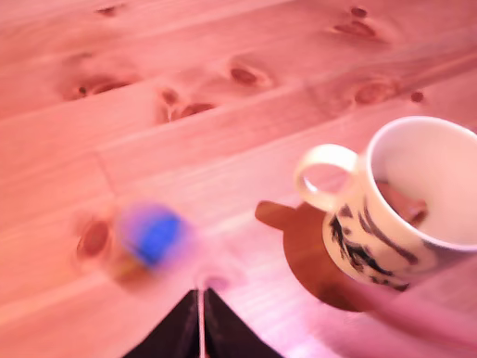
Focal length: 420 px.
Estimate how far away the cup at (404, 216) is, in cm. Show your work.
Physical size ≈ 8.7 cm
Edge pixels: (377, 133), (425, 278)
Size in pixels = √((425 − 377)² + (278 − 133)²) = 153 px
Depth = focal length × physical size ÷ size in pixels = 420 × 8.7 ÷ 153 = 23.9 cm
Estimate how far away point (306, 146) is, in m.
0.327
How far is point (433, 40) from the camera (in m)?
0.395
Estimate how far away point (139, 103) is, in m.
0.333
